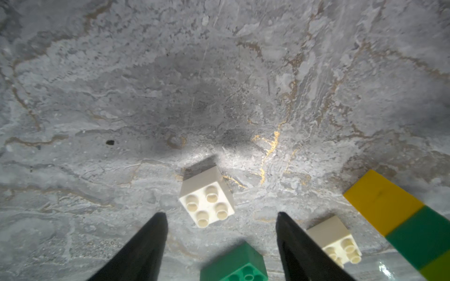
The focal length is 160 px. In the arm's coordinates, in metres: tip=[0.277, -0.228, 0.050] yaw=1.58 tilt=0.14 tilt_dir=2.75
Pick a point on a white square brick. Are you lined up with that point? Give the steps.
White square brick: at (207, 201)
Spot straight below the gripper: (220, 196)
Gap right in the image ≈ -0.010 m
Gap up in the image ≈ -0.001 m
Image right, in the arm's axes = (cos(yaw), sin(yaw)) = (cos(1.58), sin(1.58)) = (-0.009, 1.000)
Image up, in the arm's axes = (-sin(yaw), cos(yaw)) = (-1.000, -0.009)
Move = gap right × image right + gap up × image up = -0.010 × (-0.009, 1.000) + (-0.001) × (-1.000, -0.009) = (0.001, -0.010) m
Target = tip + move = (0.277, -0.228) + (0.001, -0.010) = (0.278, -0.238) m
Length of the move = √(0.001² + (-0.010)²) = 0.010 m
Lined up (within 0.02 m)? 0.010 < 0.02, so yes
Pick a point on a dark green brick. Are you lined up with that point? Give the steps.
Dark green brick: at (241, 265)
Spot straight below the gripper: (220, 196)
Gap right in the image ≈ 0.019 m
Gap up in the image ≈ -0.078 m
Image right, in the arm's axes = (cos(yaw), sin(yaw)) = (cos(1.58), sin(1.58)) = (-0.009, 1.000)
Image up, in the arm's axes = (-sin(yaw), cos(yaw)) = (-1.000, -0.009)
Move = gap right × image right + gap up × image up = 0.019 × (-0.009, 1.000) + (-0.078) × (-1.000, -0.009) = (0.078, 0.020) m
Target = tip + move = (0.277, -0.228) + (0.078, 0.020) = (0.355, -0.208) m
Length of the move = √(0.078² + 0.020²) = 0.081 m
Lined up (within 0.02 m)? 0.081 ≥ 0.02, so no
